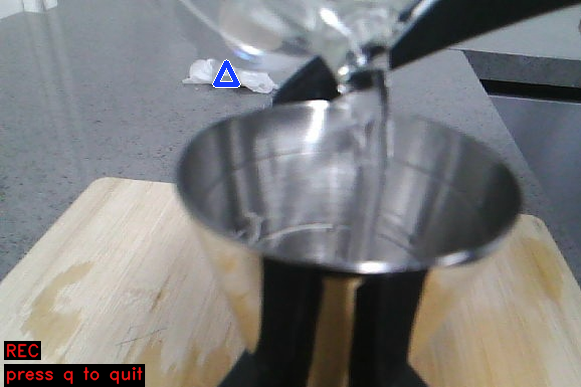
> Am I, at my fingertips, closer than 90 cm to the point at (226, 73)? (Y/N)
Y
